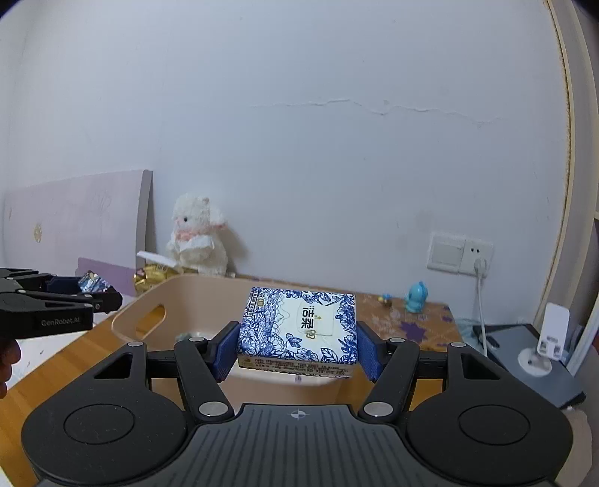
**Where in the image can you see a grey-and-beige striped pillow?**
not visible

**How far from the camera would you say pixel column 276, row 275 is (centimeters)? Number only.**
74.5

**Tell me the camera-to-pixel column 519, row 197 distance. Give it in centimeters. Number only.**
52.0

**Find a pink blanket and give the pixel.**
no pink blanket in view

